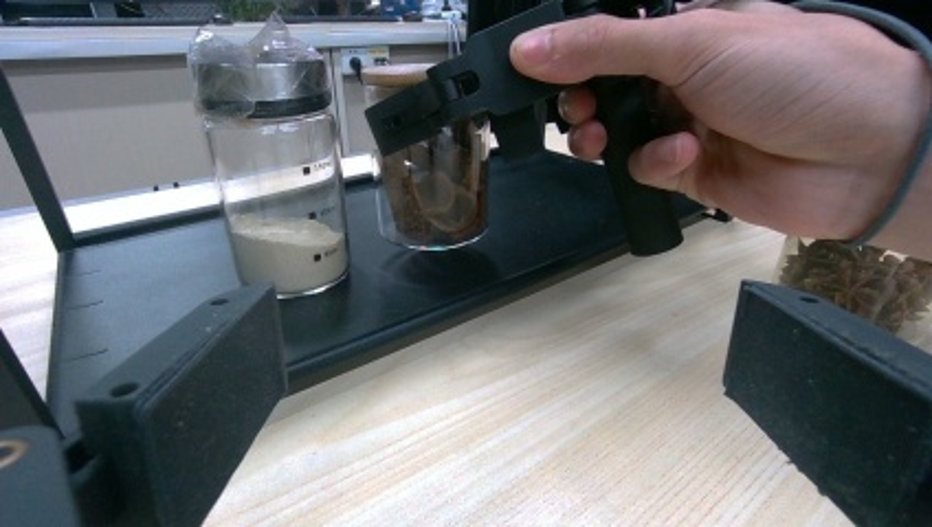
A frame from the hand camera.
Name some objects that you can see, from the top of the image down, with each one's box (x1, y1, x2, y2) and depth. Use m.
- clear plastic bag: [187, 13, 330, 116], 0.185 m
- glass jar: [191, 24, 350, 299], 0.194 m
- glass jar: [363, 64, 490, 250], 0.245 m
- black tray: [48, 152, 626, 435], 0.328 m
- glass jar: [774, 237, 932, 351], 0.201 m

